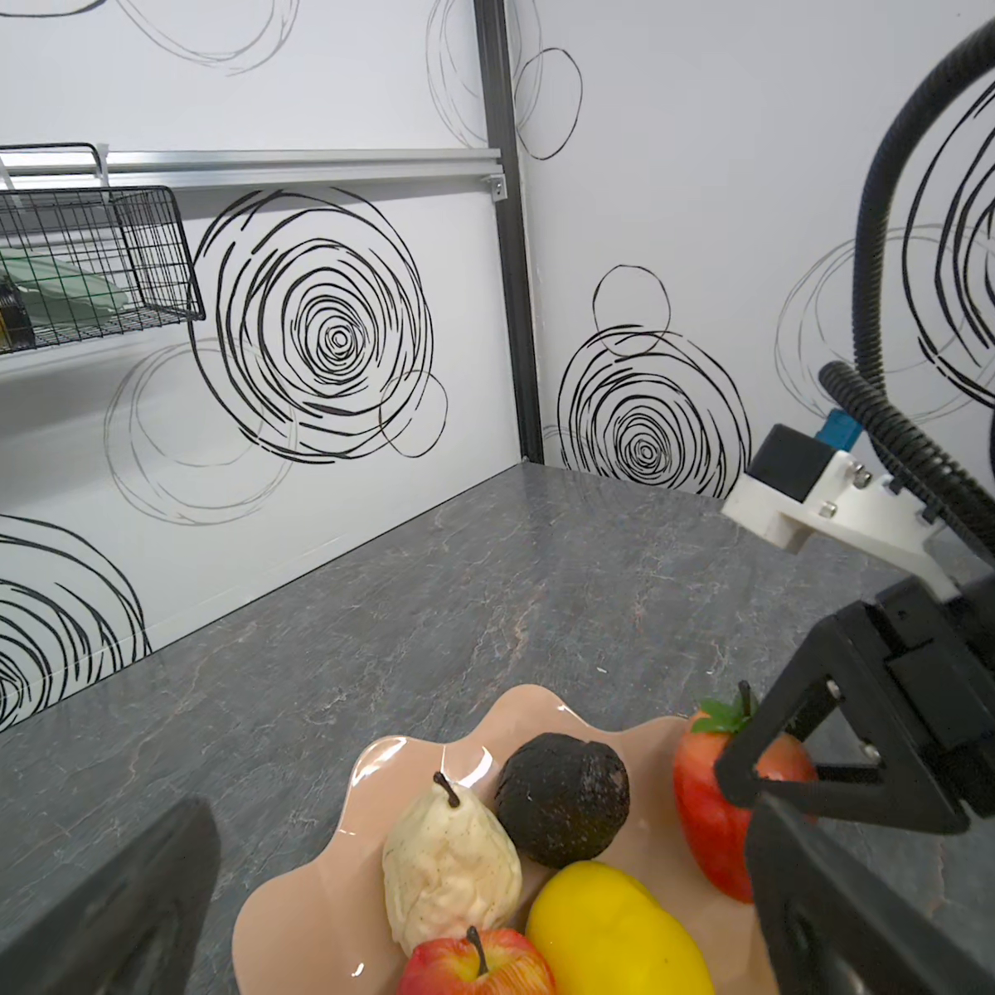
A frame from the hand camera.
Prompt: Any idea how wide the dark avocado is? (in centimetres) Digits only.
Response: 6.5

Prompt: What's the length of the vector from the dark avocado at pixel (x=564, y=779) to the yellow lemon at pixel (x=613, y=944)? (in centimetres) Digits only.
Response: 6.3

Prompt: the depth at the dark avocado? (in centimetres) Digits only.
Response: 26.5

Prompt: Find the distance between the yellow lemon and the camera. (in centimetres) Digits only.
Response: 21.7

